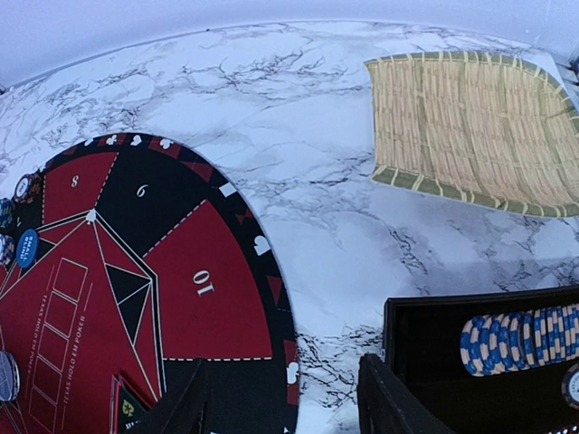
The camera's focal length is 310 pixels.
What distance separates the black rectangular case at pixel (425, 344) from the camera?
16cm
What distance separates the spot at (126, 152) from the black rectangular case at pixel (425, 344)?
32cm
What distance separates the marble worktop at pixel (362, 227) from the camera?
23cm
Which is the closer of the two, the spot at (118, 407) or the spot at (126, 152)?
the spot at (118, 407)
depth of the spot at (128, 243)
26cm
